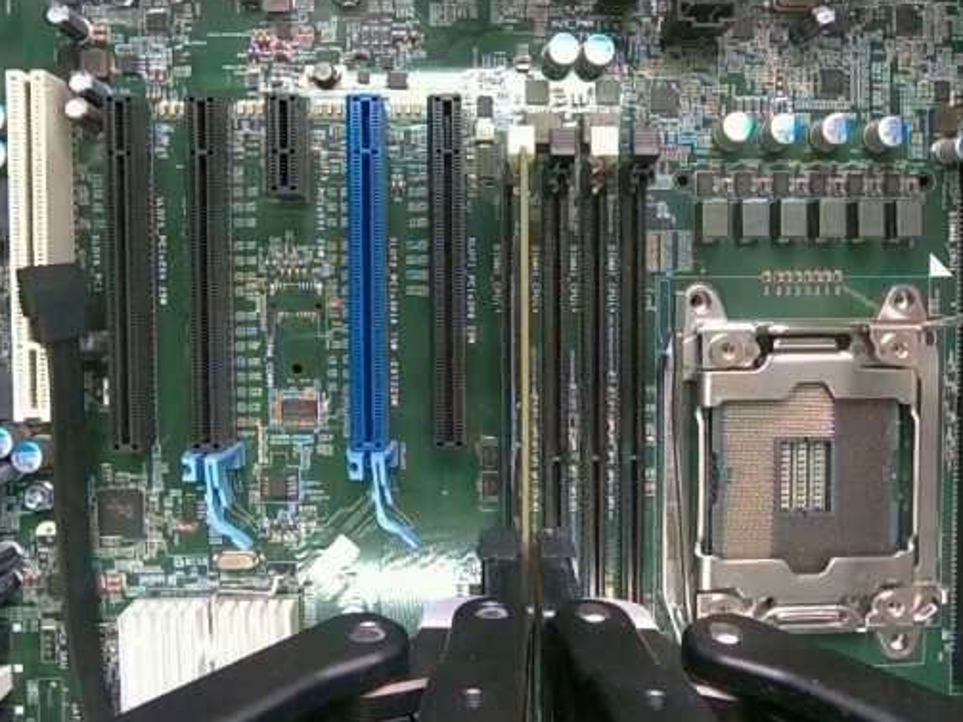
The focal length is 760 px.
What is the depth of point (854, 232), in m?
0.20
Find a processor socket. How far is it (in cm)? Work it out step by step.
Location: (803, 422)
Endpoints: (663, 472), (939, 472)
Apparent size = 939 − 663 = 276 px
Physical size ≈ 7.7 cm
Depth = focal length × physical size / apparent size = 760 × 7.7 / 276 = 21.2 cm
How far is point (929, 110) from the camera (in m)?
0.20
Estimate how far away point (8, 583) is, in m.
0.20
